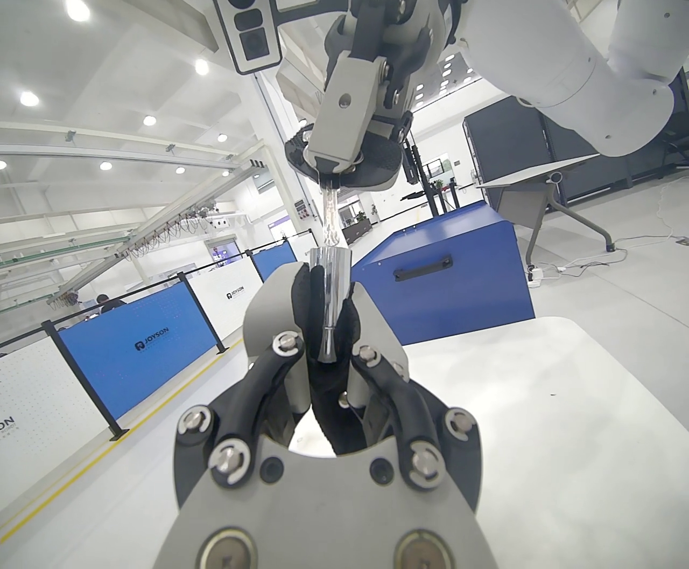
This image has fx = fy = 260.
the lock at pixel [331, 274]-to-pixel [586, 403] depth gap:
8 inches
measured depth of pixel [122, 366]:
96 inches
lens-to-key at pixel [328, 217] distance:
5 inches
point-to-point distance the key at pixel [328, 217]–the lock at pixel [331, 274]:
1 inch
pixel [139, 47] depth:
113 inches
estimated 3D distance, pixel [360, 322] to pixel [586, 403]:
16 inches
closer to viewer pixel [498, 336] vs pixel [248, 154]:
pixel [498, 336]
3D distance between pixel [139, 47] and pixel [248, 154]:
94 inches
